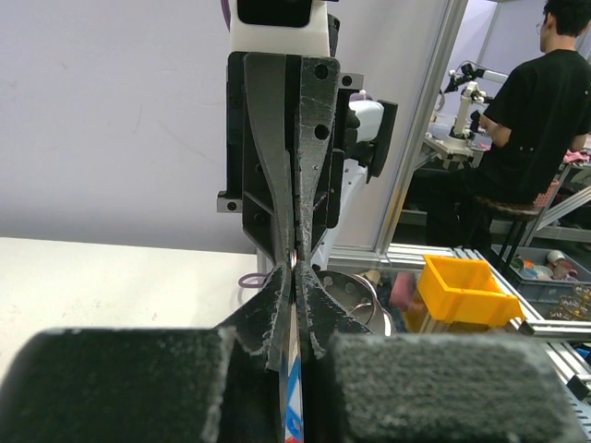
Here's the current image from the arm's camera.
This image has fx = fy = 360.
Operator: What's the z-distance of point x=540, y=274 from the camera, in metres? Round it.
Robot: Maybe 2.39 m.
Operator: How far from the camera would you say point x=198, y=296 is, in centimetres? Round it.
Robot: 64 cm, roughly.
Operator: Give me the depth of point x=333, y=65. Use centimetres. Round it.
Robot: The depth is 19 cm.
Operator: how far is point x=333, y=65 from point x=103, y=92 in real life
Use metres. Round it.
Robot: That's roughly 0.60 m.
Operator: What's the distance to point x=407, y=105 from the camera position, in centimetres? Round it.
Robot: About 72 cm from the camera.
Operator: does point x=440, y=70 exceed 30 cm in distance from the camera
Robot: yes
